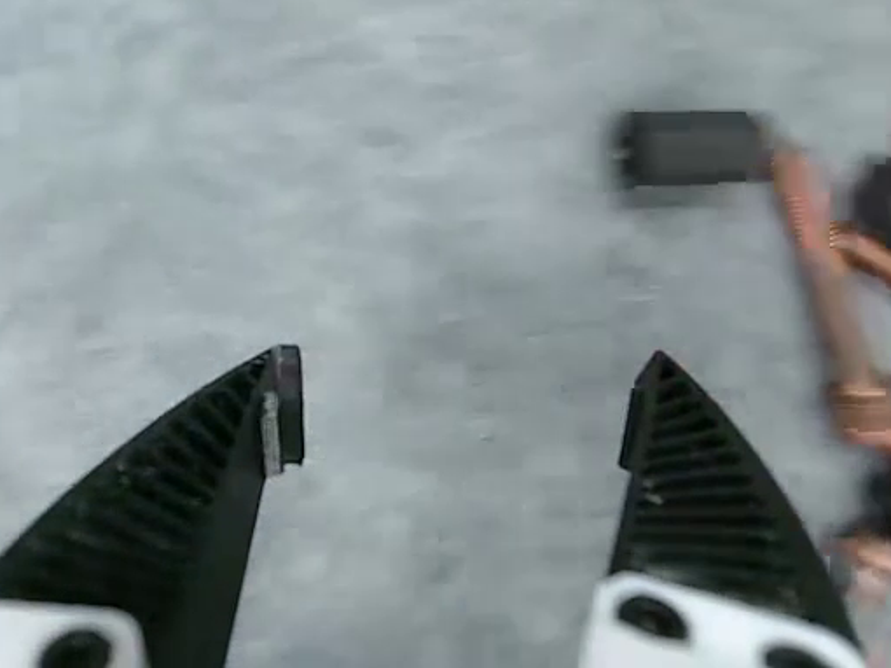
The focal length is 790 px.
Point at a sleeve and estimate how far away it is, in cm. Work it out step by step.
Position in the image: (690, 147)
Endpoints: (691, 111), (691, 186)
Apparent span = 186 − 111 = 75 px
Physical span ≈ 1.8 cm
Distance from the camera = focal length × physical span / apparent span = 790 × 1.8 / 75 = 19.0 cm
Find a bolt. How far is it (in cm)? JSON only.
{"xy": [827, 303], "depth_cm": 20.8}
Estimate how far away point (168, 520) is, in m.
0.093
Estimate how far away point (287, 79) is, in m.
0.183
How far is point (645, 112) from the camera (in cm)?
18.8
